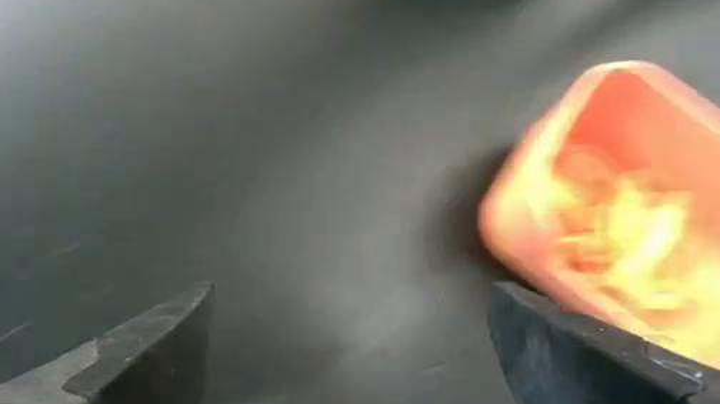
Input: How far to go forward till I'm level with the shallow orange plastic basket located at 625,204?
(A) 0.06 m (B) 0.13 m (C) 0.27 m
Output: B
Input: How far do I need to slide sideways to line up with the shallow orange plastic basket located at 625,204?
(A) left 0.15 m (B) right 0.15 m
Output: B
